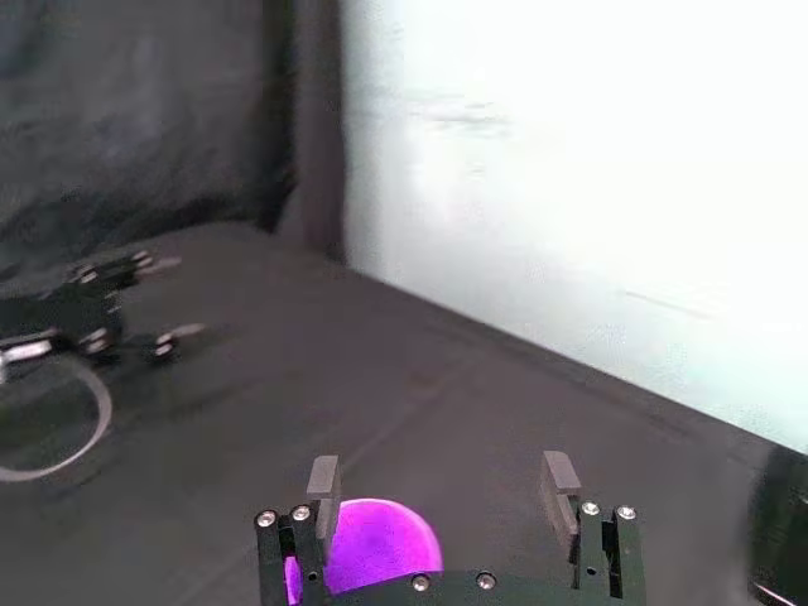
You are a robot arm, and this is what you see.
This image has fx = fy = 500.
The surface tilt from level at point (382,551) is 56°.
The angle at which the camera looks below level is 30°.
